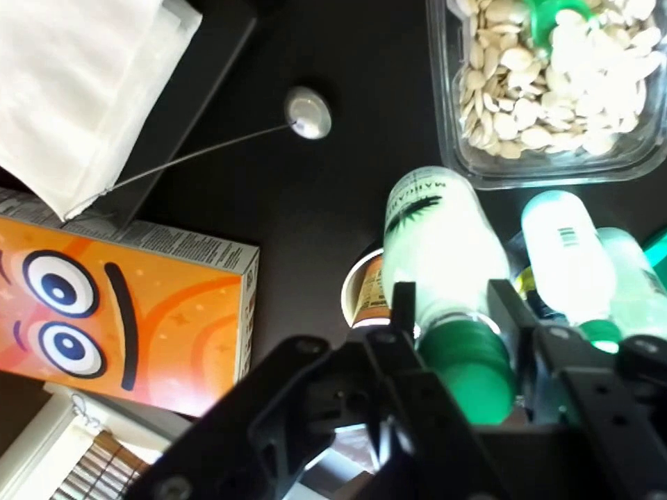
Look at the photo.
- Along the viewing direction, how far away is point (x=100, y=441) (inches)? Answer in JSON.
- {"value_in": 32.3}
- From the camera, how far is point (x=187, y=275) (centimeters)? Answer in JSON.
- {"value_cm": 43.7}
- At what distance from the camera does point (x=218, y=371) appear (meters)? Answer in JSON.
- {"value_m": 0.495}
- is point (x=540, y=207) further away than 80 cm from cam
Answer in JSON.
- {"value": false}
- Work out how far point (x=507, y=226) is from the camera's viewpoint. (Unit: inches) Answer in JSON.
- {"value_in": 16.3}
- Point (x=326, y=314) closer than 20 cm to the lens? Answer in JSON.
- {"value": false}
